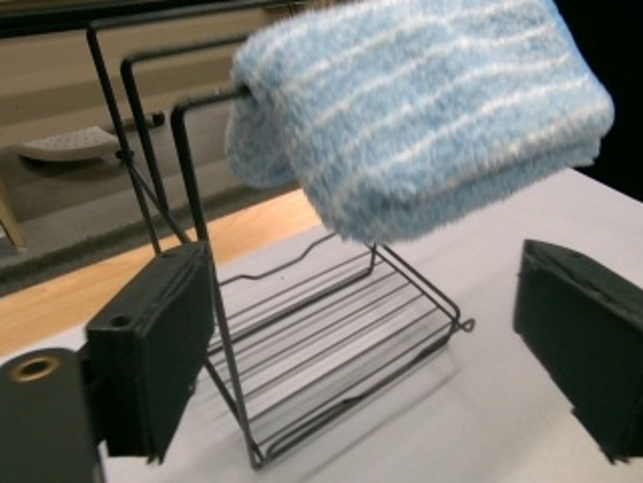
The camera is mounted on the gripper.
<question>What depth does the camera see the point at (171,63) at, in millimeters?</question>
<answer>1324 millimeters</answer>
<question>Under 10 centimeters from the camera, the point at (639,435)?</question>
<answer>yes</answer>
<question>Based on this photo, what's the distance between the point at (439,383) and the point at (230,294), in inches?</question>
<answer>8.2 inches</answer>
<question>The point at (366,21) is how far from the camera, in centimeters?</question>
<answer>14.5 centimeters</answer>
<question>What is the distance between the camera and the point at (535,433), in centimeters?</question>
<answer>33.1 centimeters</answer>
